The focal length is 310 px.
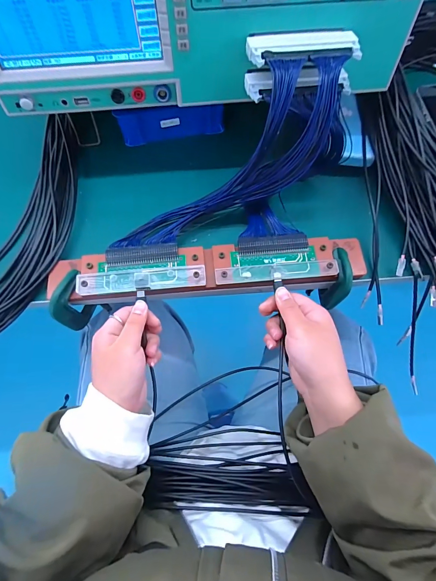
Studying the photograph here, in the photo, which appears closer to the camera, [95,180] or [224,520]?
[224,520]

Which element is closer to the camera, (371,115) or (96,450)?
(96,450)

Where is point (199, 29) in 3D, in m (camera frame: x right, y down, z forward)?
(-0.017, -0.239, 0.280)

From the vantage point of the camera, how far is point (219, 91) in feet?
1.066

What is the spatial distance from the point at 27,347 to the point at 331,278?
2.177 meters

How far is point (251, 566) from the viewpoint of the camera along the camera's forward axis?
0.207 meters

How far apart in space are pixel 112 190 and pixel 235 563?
1.336 ft

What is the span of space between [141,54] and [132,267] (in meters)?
0.209

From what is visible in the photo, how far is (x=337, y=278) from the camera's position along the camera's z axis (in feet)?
1.174

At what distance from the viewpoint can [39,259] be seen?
357 millimetres

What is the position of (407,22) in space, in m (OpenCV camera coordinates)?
(0.182, -0.258, 0.294)

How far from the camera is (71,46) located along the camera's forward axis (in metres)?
0.285

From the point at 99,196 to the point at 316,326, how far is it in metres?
0.315

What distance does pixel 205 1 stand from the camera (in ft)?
0.870

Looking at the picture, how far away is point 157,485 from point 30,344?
6.536ft

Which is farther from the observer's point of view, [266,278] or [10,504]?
[266,278]

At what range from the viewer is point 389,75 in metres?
0.330

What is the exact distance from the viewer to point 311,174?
406 millimetres

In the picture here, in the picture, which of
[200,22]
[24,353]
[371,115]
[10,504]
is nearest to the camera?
[10,504]

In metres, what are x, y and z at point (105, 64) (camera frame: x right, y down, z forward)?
(-0.110, -0.222, 0.300)

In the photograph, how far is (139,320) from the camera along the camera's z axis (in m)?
0.320

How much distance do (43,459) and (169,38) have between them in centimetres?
39.2

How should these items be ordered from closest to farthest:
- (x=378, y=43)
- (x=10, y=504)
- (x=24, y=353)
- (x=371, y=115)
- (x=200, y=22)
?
(x=10, y=504), (x=200, y=22), (x=378, y=43), (x=371, y=115), (x=24, y=353)
